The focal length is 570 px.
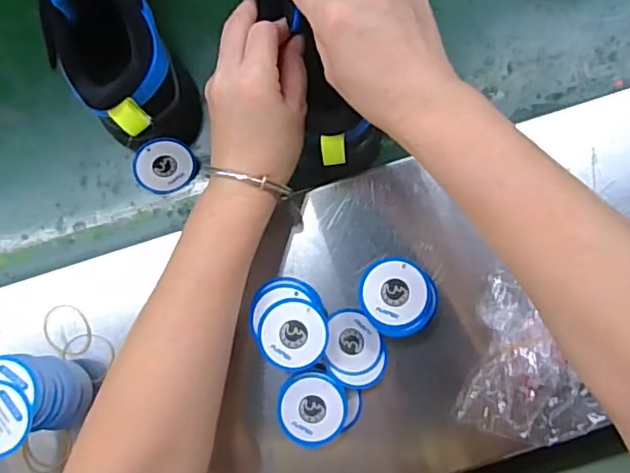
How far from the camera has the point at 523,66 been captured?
47.9 centimetres

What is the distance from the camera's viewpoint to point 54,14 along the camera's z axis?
0.402 m

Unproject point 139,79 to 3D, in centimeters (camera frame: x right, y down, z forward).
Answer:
(-12.6, -11.2, 40.7)

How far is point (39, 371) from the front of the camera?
384 mm

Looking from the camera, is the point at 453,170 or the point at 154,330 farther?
the point at 154,330

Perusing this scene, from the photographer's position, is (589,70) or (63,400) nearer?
(63,400)

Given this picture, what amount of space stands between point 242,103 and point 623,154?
0.982 feet

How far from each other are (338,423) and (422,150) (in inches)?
8.06

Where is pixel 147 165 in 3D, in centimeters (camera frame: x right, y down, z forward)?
(-13.6, -5.8, 46.0)

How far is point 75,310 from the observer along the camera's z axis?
1.464 feet

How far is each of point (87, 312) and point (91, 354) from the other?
0.106 ft

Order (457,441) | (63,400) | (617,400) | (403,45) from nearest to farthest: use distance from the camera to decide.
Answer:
1. (617,400)
2. (403,45)
3. (63,400)
4. (457,441)

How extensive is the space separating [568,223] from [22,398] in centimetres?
35.1

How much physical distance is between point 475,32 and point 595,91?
11.1 cm

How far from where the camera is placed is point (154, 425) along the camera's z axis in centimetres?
33.5

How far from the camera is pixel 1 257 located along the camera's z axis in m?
0.484

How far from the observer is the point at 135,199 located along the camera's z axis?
481 mm

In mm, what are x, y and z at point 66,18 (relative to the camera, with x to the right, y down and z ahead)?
(-176, -154, 402)

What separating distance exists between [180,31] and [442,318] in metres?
0.358

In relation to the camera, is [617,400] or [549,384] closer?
[617,400]

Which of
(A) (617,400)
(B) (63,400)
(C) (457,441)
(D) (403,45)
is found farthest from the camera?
(C) (457,441)

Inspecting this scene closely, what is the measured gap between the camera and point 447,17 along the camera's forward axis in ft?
1.594

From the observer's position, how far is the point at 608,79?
475mm
